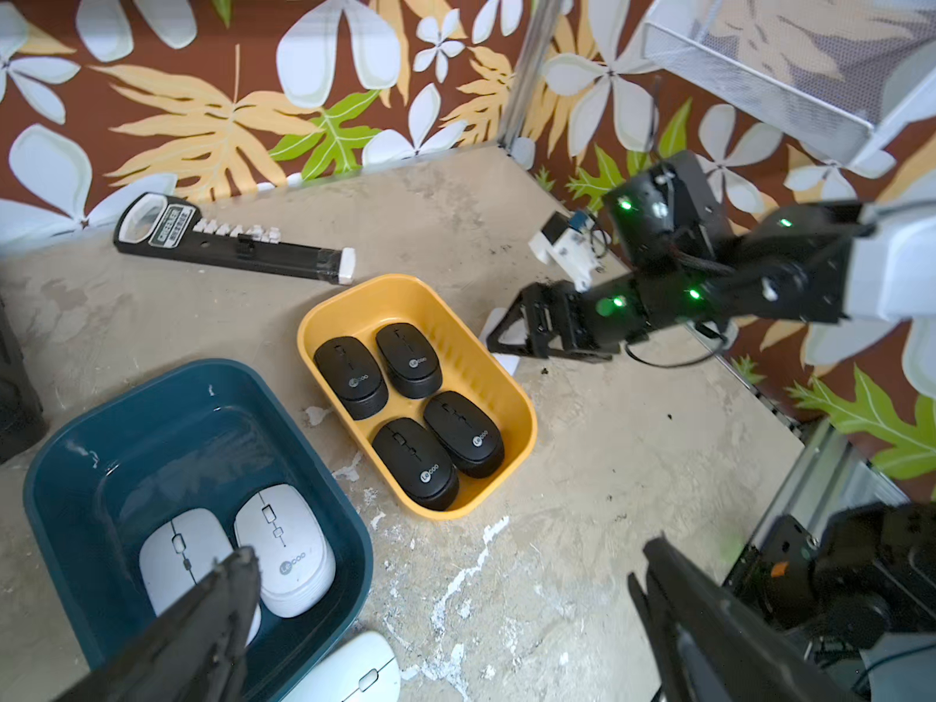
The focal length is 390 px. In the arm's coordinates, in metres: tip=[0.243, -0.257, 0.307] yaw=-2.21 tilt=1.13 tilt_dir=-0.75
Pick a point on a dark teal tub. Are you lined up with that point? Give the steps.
Dark teal tub: at (83, 461)
Where the gripper would land, going straight down: (375, 634)
Offset right in the picture ≈ -0.246 m
Offset up in the picture ≈ 0.103 m
Picture right, in the arm's axes = (cos(yaw), sin(yaw)) = (cos(-2.21), sin(-2.21)) = (-0.597, -0.803)
Picture up, in the arm's axes = (-sin(yaw), cos(yaw)) = (0.803, -0.597)
Move = offset right × picture right + offset up × picture up = -0.246 × (-0.597, -0.803) + 0.103 × (0.803, -0.597) = (0.230, 0.136) m
Goal = tip + move = (0.243, -0.257) + (0.230, 0.136) = (0.473, -0.121) m
Distance to move = √(0.230² + 0.136²) = 0.267 m
Lined up (within 0.02 m)? 0.267 ≥ 0.02, so no
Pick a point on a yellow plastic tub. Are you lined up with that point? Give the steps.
Yellow plastic tub: at (472, 365)
Where the gripper would land, going straight down: (375, 634)
Offset right in the picture ≈ 0.078 m
Offset up in the picture ≈ 0.237 m
Picture right, in the arm's axes = (cos(yaw), sin(yaw)) = (cos(-2.21), sin(-2.21)) = (-0.597, -0.803)
Picture up, in the arm's axes = (-sin(yaw), cos(yaw)) = (0.803, -0.597)
Move = offset right × picture right + offset up × picture up = 0.078 × (-0.597, -0.803) + 0.237 × (0.803, -0.597) = (0.144, -0.204) m
Goal = tip + move = (0.243, -0.257) + (0.144, -0.204) = (0.387, -0.461) m
Distance to move = √(0.144² + (-0.204)²) = 0.250 m
Lined up (within 0.02 m)? 0.250 ≥ 0.02, so no
